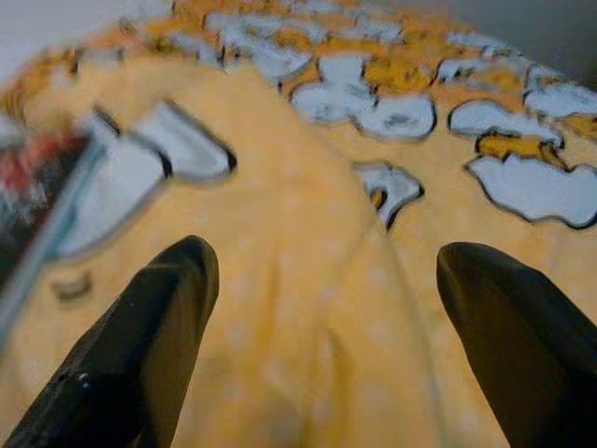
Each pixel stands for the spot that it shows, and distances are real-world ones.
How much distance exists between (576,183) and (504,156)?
0.219 ft

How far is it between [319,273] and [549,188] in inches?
10.75

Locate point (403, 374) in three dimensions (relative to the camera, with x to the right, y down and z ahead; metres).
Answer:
(0.041, 0.061, 0.148)

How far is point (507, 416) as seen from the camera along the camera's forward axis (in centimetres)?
7.5

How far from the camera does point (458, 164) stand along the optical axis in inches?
14.26

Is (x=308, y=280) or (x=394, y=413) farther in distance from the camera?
(x=308, y=280)

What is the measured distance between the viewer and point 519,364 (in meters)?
0.07

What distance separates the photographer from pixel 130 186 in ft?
0.77

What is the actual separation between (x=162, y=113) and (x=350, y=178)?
16.0 centimetres

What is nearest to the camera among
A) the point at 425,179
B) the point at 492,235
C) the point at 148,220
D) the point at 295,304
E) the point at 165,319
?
the point at 165,319

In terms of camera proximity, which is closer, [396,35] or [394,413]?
[394,413]

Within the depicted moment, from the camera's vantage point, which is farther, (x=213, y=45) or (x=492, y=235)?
(x=213, y=45)

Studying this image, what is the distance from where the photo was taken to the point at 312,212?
0.21m

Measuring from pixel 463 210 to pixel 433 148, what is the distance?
10.7 centimetres

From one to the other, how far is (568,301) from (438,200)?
0.25m

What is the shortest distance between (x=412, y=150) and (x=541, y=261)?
0.529ft

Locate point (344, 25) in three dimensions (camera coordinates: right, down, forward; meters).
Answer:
(0.098, -0.415, 0.811)

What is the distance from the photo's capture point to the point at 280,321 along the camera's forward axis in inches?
6.68

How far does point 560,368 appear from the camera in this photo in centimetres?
6.0

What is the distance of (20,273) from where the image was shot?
0.647 feet

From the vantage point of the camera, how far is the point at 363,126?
0.42m

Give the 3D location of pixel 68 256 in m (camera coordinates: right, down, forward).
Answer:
(-0.124, 0.020, 0.204)

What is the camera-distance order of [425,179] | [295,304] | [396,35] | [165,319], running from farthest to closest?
[396,35]
[425,179]
[295,304]
[165,319]
